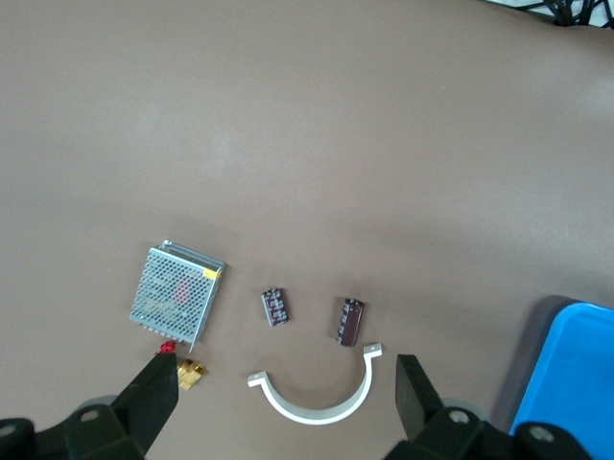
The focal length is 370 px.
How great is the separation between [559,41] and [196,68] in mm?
485

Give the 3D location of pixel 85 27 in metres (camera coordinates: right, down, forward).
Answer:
(-0.314, -0.290, 0.517)

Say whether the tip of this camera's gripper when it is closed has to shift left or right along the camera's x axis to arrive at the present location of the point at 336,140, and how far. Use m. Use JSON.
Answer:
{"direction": "right", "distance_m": 0.046}

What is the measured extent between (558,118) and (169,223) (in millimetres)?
557

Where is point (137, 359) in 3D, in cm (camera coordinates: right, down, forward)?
(-26.6, 19.4, 56.9)

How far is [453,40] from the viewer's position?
0.489m

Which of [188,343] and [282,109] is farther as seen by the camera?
[188,343]

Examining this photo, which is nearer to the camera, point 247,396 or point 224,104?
point 224,104

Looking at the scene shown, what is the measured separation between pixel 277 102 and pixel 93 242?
1.125ft

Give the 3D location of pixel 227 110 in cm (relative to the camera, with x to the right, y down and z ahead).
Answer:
(-11.5, -17.2, 51.7)

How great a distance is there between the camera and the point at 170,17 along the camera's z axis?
1.668 feet

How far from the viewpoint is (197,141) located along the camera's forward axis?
0.525 m

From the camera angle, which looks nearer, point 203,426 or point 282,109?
point 282,109

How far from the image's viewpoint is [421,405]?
115 mm

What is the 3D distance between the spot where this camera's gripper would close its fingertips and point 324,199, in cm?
37.7

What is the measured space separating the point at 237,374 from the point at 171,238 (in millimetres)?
228

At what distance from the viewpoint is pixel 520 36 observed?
1.585 ft

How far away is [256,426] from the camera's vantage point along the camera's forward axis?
0.570 meters

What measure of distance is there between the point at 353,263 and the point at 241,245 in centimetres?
16.3

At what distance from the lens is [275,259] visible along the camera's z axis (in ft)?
1.763

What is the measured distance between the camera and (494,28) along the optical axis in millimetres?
484

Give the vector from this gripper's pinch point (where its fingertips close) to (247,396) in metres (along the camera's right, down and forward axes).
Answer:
(-0.084, 0.185, 0.401)

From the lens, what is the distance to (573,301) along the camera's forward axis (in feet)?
1.697

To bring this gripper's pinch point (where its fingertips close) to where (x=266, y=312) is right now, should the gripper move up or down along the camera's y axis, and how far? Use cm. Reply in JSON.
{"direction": "down", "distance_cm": 4.8}

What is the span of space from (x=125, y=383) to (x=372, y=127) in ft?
1.762
